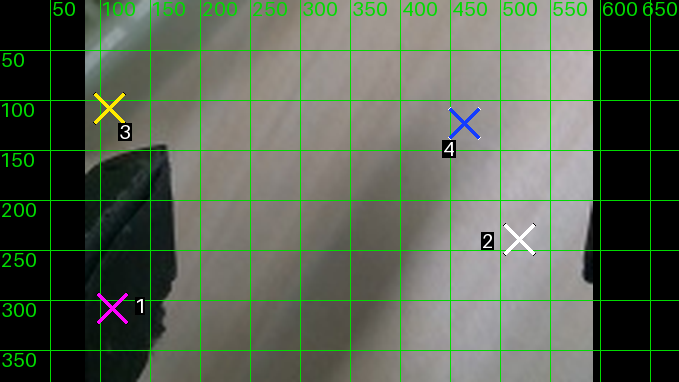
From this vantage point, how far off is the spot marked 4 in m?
0.141 m

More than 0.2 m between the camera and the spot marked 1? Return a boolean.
false

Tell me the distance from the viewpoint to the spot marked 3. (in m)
0.134 m

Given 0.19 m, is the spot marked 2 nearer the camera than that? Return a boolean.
true

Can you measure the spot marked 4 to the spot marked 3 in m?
0.078 m

